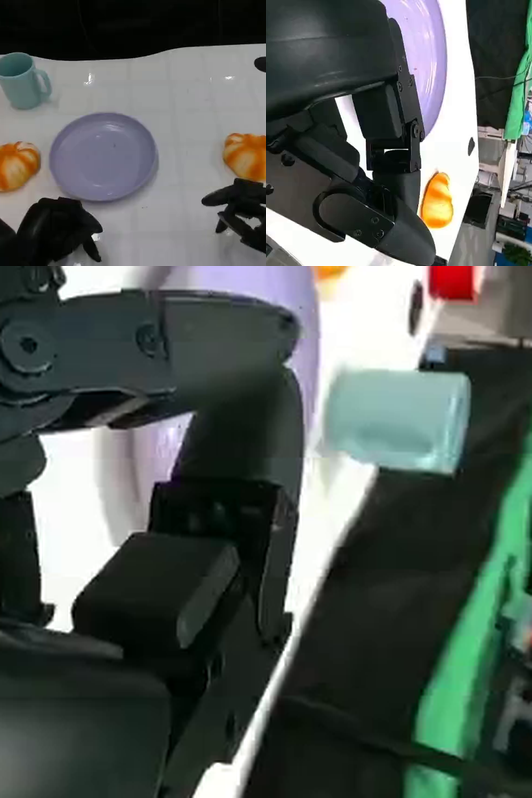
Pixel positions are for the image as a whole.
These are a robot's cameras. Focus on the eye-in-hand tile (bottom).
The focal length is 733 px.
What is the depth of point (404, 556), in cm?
102.4
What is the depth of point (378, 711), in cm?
90.6
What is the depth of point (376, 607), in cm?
99.1
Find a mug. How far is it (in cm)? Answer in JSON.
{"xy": [395, 419], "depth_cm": 54.7}
